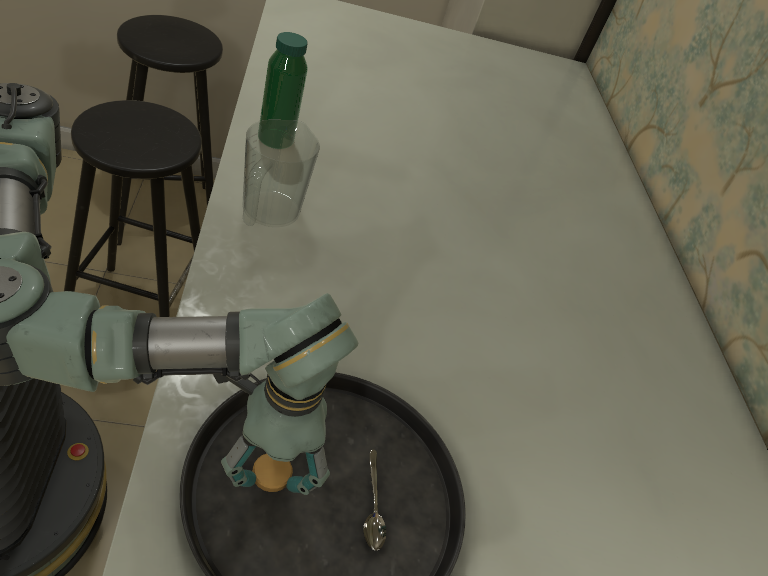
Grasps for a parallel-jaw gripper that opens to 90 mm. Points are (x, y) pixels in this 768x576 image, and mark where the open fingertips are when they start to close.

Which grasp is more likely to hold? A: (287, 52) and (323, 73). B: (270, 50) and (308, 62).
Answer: B

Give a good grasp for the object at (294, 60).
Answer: [[269, 52], [310, 61]]

